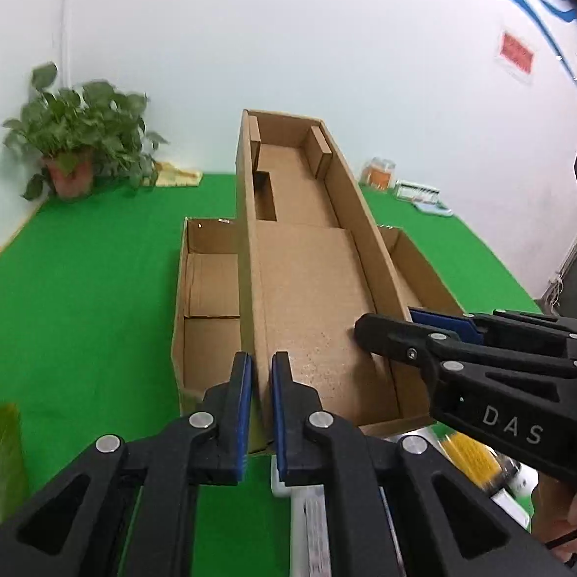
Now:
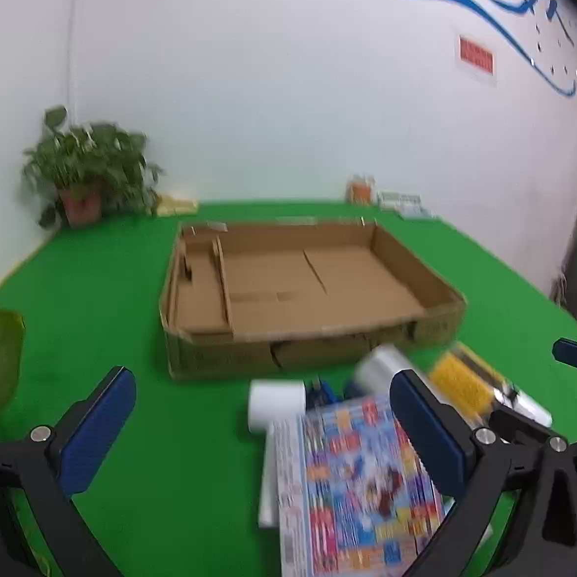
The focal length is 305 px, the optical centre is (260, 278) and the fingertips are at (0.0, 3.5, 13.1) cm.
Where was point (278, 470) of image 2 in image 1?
[308, 544]
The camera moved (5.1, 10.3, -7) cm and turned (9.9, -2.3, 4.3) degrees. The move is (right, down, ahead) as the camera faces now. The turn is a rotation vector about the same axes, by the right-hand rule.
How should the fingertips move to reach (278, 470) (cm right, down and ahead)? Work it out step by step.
In image 1: (308, 544)
Lens distortion: too large to triangulate
Estimated depth: about 22.7 cm
Right of the camera: about 1.6 cm
Down from the camera: about 16.7 cm
Offset = (right, down, depth) - fingertips = (1.6, 16.7, 22.7) - (0.0, 3.5, 13.1) = (1.6, 13.2, 9.6) cm
Would the fingertips close on that exact spot? no
